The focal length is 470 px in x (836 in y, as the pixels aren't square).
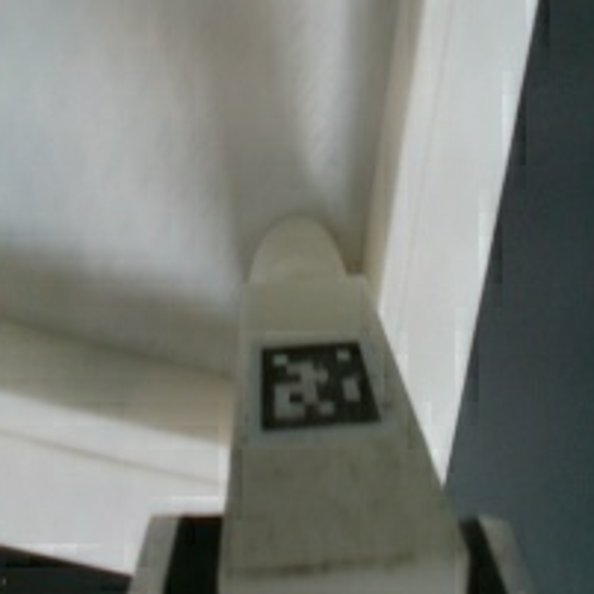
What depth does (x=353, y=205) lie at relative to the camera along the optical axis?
0.147 m

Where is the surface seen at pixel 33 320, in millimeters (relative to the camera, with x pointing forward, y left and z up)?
(149, 84, -4)

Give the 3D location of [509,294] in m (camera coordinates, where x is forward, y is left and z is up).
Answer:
(0.159, -0.072, 0.001)

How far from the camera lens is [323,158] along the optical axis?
144mm

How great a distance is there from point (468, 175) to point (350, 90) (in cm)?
3.9

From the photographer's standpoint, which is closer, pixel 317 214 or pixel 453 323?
pixel 453 323

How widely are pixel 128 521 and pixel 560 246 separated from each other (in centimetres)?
14.6

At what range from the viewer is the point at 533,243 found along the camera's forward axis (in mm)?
156

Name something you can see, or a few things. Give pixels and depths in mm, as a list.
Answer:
- slab [137, 214]: 144 mm

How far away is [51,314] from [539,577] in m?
0.185

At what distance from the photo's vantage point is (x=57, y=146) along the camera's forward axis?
0.457ft

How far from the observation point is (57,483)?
0.132 metres

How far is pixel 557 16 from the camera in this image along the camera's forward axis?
0.467 feet

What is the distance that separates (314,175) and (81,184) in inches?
2.79

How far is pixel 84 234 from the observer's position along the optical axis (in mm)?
145

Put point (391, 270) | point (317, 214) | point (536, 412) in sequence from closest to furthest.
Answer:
point (391, 270) < point (317, 214) < point (536, 412)

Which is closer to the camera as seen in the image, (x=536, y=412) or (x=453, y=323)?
(x=453, y=323)

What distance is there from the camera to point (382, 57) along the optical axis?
13.9cm
